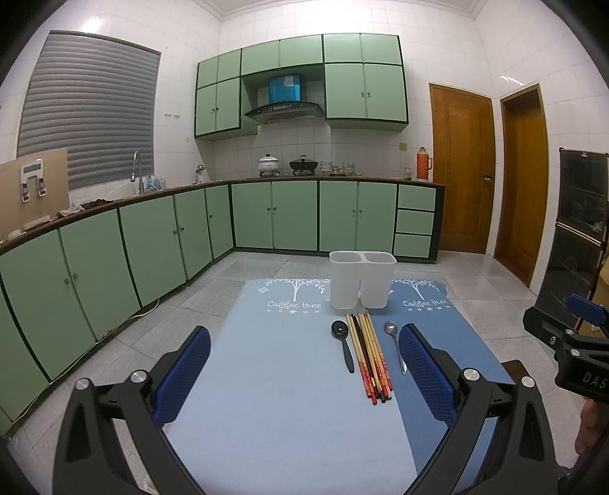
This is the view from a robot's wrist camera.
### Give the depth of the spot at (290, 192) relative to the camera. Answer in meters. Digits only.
2.164

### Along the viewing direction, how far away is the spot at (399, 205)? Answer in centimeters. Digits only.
196.3

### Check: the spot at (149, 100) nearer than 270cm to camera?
yes

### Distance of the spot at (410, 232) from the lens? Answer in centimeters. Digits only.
201.8

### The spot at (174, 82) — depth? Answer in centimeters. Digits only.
169.8

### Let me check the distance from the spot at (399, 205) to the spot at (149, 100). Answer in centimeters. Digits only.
262.8

